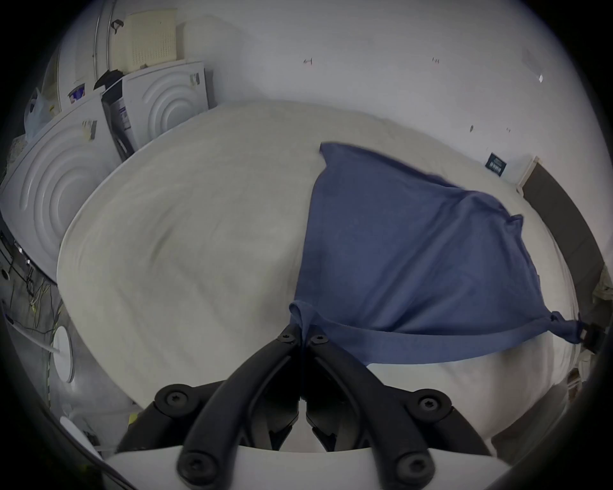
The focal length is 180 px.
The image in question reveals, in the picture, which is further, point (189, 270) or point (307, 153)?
point (307, 153)

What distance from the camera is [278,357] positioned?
0.227ft

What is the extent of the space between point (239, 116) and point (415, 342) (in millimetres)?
763

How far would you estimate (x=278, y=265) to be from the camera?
193mm

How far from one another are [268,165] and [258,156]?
4.6cm

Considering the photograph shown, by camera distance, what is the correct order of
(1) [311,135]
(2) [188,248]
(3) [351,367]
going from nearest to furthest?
(3) [351,367] → (2) [188,248] → (1) [311,135]

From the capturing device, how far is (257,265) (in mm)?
191

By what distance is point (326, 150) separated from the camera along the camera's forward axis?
351 mm

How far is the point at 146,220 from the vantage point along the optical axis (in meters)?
0.217

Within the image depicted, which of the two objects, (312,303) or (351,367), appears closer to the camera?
(351,367)

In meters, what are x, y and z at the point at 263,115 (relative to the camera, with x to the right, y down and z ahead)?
(-0.155, -0.470, 0.530)

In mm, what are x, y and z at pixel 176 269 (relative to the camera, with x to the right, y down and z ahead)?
(-153, 28, 178)

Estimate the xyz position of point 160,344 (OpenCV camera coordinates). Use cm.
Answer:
(-14.8, 10.0, 12.7)

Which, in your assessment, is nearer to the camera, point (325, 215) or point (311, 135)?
point (325, 215)

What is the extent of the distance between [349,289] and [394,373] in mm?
99

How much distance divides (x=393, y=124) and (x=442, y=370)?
3.063 feet

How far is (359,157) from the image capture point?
343 mm

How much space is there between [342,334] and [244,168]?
304 mm

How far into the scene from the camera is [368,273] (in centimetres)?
19.5

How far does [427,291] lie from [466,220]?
0.648ft

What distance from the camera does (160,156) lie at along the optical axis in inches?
13.48

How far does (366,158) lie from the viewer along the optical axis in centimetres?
34.4

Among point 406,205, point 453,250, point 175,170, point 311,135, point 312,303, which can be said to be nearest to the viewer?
point 312,303
